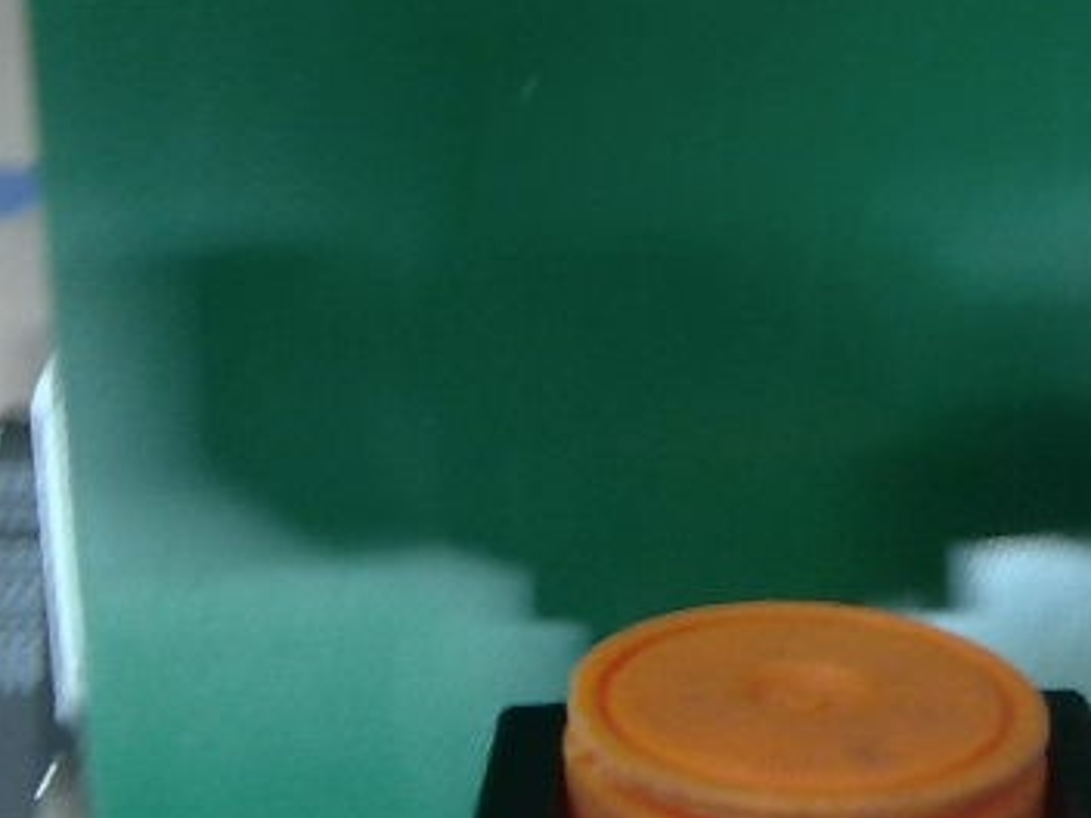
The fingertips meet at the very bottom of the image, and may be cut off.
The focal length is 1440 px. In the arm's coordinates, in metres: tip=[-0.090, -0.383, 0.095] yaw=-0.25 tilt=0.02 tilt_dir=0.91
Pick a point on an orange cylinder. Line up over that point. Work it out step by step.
Orange cylinder: pixel (807, 785)
Where the gripper would land: (786, 781)
Offset right in the image ≈ -0.001 m
Offset up in the image ≈ 0.015 m
Image right, in the arm's axes = (cos(yaw), sin(yaw)) = (cos(-0.25), sin(-0.25)) = (0.969, -0.247)
Image up, in the arm's axes = (-sin(yaw), cos(yaw)) = (0.247, 0.969)
Move = offset right × image right + offset up × image up = -0.001 × (0.969, -0.247) + 0.015 × (0.247, 0.969) = (0.003, 0.015) m
Goal = tip + move = (-0.090, -0.383) + (0.003, 0.015) = (-0.087, -0.368) m
Length of the move = √(0.003² + 0.015²) = 0.015 m
Lined up to begin with (within 0.02 m)? 0.015 < 0.02, so yes
